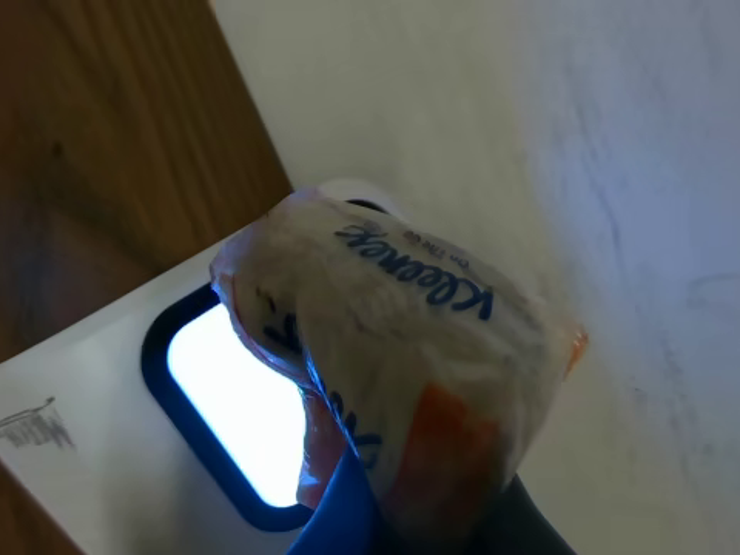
> Quick one: depth of the surface at 23,467? A rough figure will do.
It's roughly 6 inches from the lens.
> Quick one: depth of the surface at 639,403? A rough figure will do.
It's roughly 8 inches from the lens.
> Quick one: depth of the surface at 649,125? A rough figure will do.
It's roughly 6 inches from the lens.
> Quick one: depth of the surface at 5,384? A rough figure will do.
It's roughly 5 inches from the lens.
> Quick one: depth of the surface at 144,207? A rough figure will do.
It's roughly 8 inches from the lens.
> Quick one: depth of the surface at 677,318? A rough figure will do.
It's roughly 7 inches from the lens.
> Say the depth of the surface at 401,460. A rough figure will do.
That's 3 inches.
